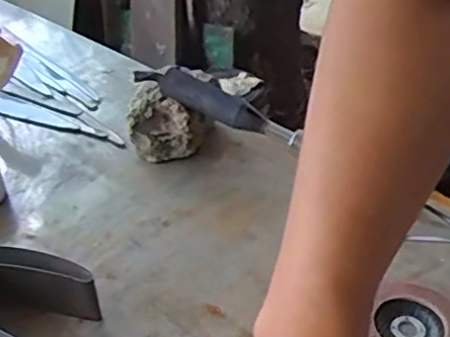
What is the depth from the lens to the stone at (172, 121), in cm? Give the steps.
Edges: (129, 104), (198, 151)
Actual size across the line of sight ≈ 9.5 cm
Size in pixels = √((198 - 129)² + (151 - 104)²) = 83 px
Focal length ≈ 640 px
Depth = focal length × actual size / size in pixels = 640 × 9.5 / 83 = 73.3 cm
